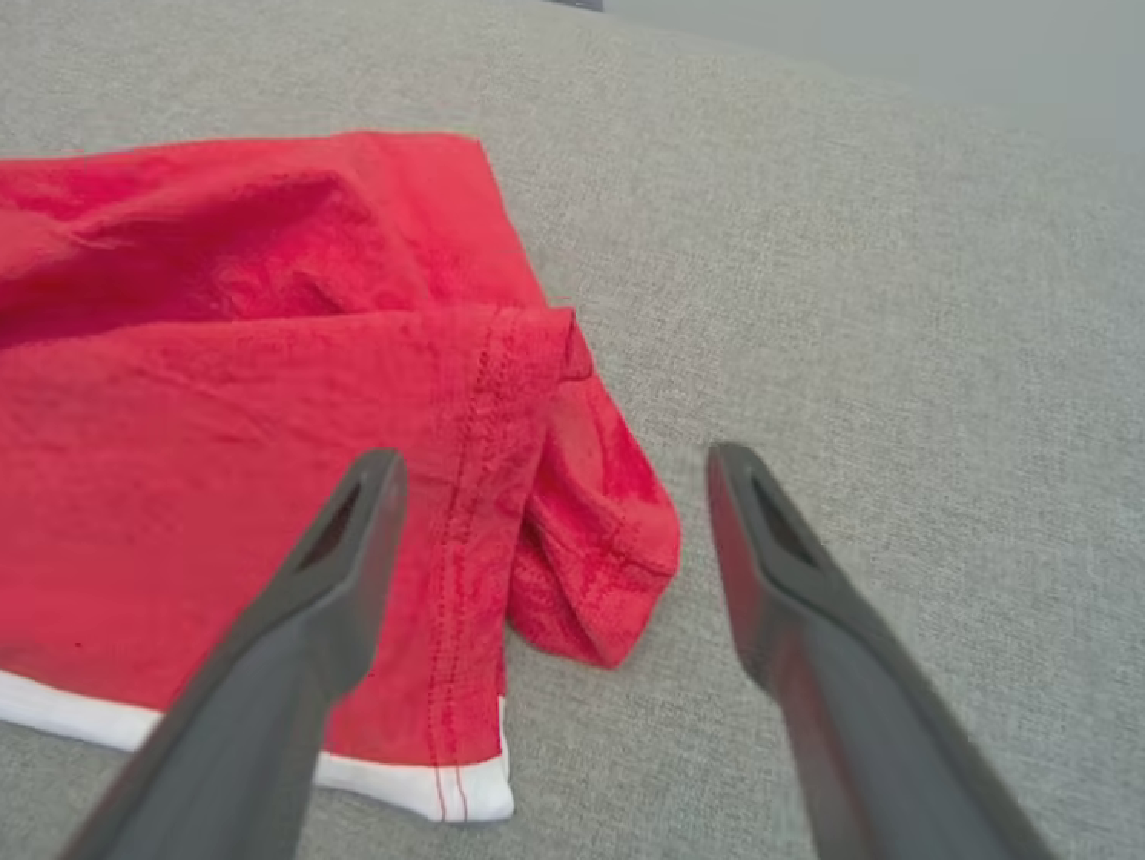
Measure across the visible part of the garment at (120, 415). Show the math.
True size ≈ 16.9 cm
Endpoints: (49, 728), (182, 145)
Apparent size = sqrt((182 - 49)^2 + (728 - 145)^2) = 598 px
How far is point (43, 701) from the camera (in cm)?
18.9
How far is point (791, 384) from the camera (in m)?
0.256
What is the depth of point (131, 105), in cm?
31.9
